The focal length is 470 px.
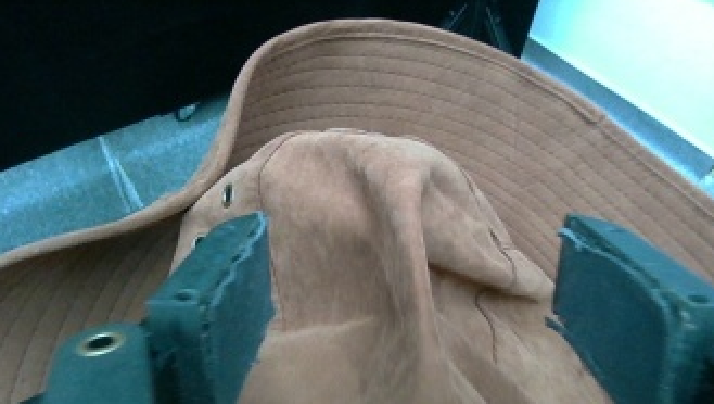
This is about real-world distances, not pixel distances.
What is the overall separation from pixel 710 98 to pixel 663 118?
0.457 feet

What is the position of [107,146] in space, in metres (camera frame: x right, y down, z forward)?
(-0.771, -0.171, 1.486)

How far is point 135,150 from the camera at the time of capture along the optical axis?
1.474 m

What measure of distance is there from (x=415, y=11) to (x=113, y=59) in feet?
2.883

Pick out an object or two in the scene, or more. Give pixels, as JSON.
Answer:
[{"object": "crown", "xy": [402, 224]}]

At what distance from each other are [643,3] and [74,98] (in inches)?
59.09

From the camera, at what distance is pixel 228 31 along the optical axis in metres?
1.282

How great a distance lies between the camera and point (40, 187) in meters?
1.383

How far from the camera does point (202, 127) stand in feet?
5.102

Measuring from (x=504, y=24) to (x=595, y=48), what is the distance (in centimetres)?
30.2

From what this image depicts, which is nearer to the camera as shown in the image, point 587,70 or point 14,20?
point 14,20

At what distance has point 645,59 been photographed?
1.308 meters

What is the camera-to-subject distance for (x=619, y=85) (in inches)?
55.55

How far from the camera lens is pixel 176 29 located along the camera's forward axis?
1211 millimetres

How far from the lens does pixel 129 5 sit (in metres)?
1.107

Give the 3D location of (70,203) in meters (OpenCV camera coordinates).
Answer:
(-0.801, 0.004, 1.342)

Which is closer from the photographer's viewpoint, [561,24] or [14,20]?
[14,20]
